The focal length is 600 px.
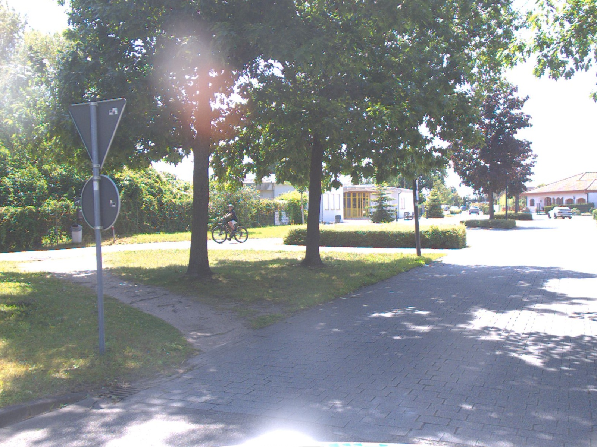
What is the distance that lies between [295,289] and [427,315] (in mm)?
3465

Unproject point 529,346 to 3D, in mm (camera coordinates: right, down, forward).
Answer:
(2639, 1347, 6854)

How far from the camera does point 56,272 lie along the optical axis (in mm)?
15110

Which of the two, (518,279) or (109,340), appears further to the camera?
(518,279)

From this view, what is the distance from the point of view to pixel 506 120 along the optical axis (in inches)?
1675

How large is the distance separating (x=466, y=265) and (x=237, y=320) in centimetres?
936

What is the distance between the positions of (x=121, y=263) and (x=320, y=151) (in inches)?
250

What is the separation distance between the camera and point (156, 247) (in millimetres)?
21665

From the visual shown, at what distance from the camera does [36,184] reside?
26612 millimetres

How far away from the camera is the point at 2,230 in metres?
24.7

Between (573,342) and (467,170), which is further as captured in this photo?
(467,170)

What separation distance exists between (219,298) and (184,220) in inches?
882

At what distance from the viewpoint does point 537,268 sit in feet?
48.2

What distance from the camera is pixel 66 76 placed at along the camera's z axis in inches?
422

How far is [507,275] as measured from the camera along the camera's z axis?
523 inches

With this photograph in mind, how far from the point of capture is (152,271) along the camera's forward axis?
14.6 m

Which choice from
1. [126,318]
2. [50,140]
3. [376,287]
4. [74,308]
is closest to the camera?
[126,318]

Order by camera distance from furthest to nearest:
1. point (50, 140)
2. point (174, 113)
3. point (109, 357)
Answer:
point (50, 140)
point (174, 113)
point (109, 357)

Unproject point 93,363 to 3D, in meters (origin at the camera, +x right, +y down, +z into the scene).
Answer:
(-2.13, 1.39, 6.33)

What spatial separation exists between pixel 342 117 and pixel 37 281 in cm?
728

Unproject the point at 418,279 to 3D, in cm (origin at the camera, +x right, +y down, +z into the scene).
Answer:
(265, 119, 1322)

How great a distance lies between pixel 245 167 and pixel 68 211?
11.1m

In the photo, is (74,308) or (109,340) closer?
(109,340)
